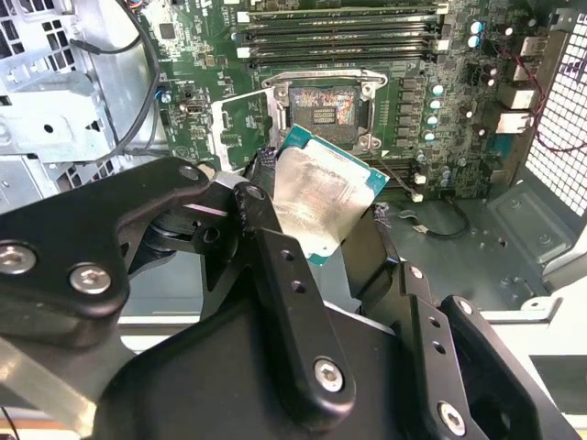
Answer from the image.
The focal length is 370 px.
[request] Give me the direct distance from point (x=252, y=194) to point (x=217, y=149).
Options: 12.9 cm | 18.2 cm
[reply] 18.2 cm
[request] How much distance separates the camera from point (x=166, y=105)?
Options: 31.3 cm | 16.0 cm
[reply] 31.3 cm
[request] With point (x=252, y=194) as zero, what's the depth of point (x=380, y=93)?
Options: 19.0 cm | 10.3 cm | 35.0 cm
[reply] 19.0 cm
[request] Point (x=56, y=192) is how far from the camera?
Options: 89.6 cm | 27.4 cm | 49.6 cm
[reply] 27.4 cm
[request] Could you check which is nearer to the camera, point (x=217, y=149) or point (x=463, y=317)?
Options: point (x=463, y=317) | point (x=217, y=149)
[reply] point (x=463, y=317)
[request] Not the pixel distance, the real one: how far is point (x=380, y=93) from point (x=357, y=345)?
Options: 52.5 cm | 104.1 cm | 26.5 cm | 13.4 cm
[reply] 26.5 cm
